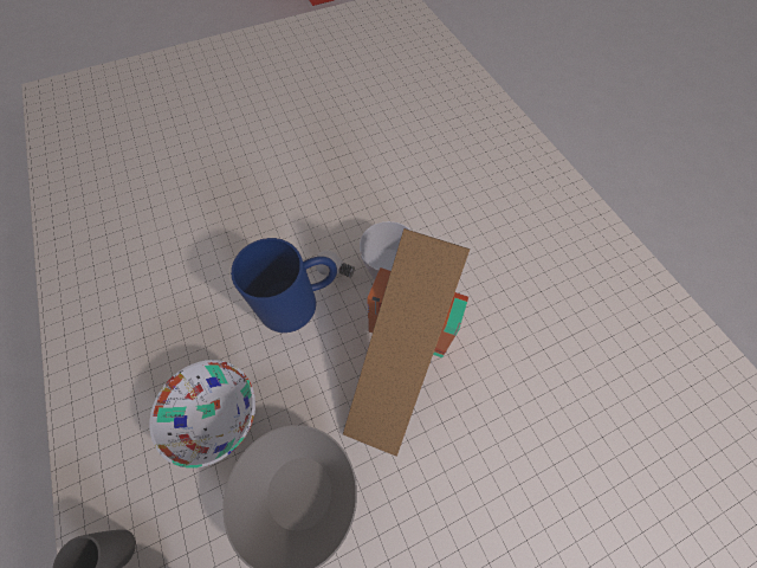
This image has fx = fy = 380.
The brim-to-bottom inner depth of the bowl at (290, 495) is 4.7 cm.
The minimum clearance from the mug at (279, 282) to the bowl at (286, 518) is 12.0 cm.
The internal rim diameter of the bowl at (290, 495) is 12.5 cm.
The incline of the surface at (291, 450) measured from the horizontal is 56 deg.
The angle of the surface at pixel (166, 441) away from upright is 22 deg.
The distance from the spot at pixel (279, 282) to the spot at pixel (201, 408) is 18.1 cm.
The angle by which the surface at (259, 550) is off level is 60 deg.
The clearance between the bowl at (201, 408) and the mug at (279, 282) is 6.3 cm.
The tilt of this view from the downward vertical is 26 deg.
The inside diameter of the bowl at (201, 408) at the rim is 10.2 cm.
